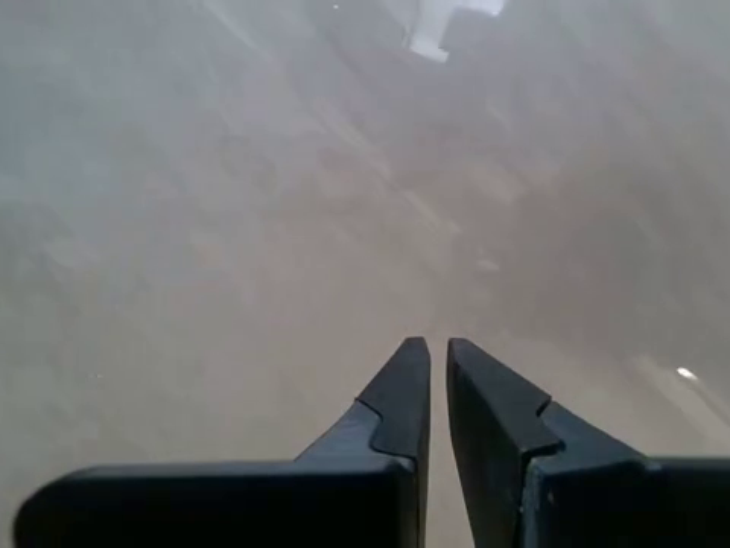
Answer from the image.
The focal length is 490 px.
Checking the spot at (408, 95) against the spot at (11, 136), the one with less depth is the spot at (408, 95).
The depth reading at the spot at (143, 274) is 220 millimeters.
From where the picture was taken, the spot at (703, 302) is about 132 millimeters away.
